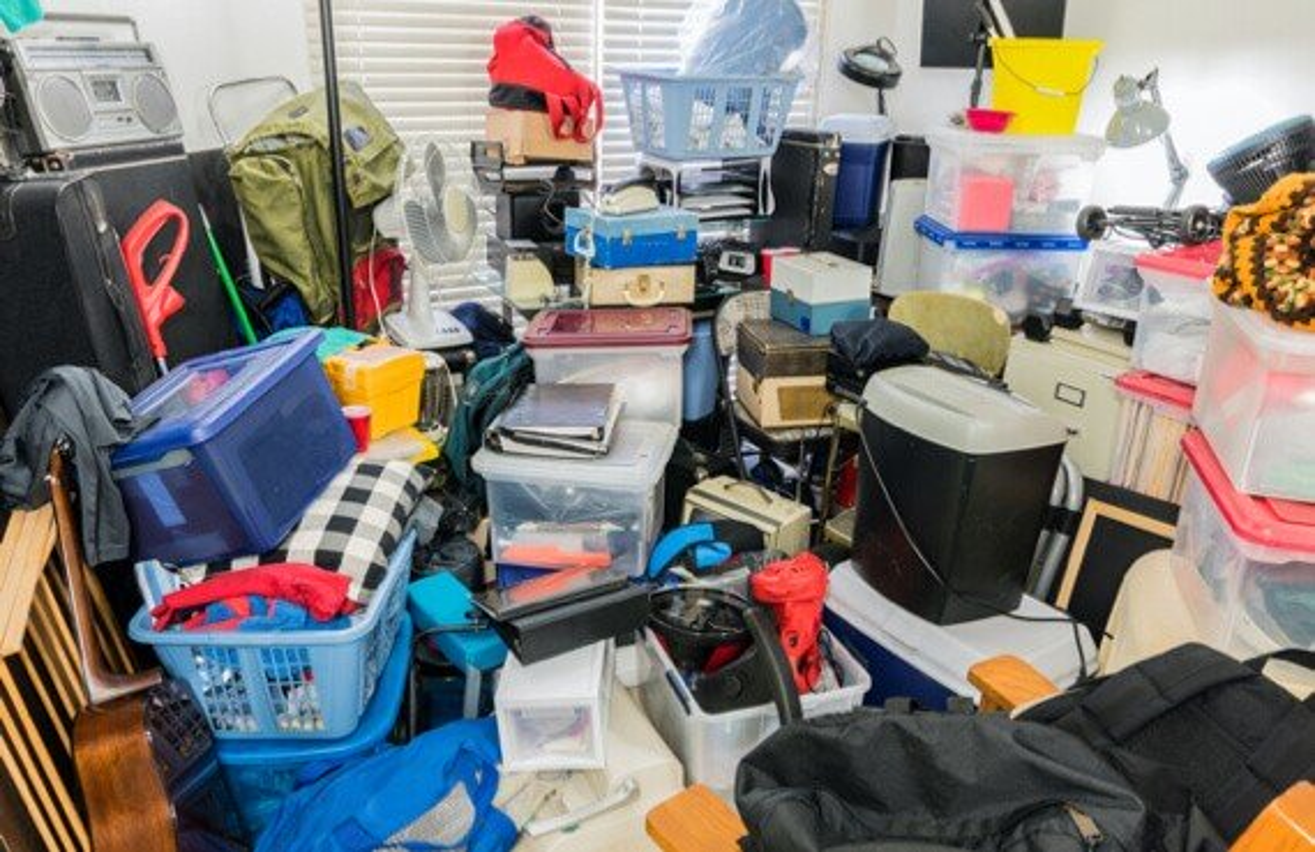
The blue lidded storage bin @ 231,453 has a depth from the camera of 2.13 meters.
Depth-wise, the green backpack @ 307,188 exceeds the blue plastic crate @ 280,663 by 0.96 meters.
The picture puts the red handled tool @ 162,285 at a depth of 2.53 meters.
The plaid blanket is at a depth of 2.30 meters.
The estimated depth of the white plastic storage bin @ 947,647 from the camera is 2.29 meters.
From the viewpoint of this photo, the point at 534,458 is 2.67 meters away.
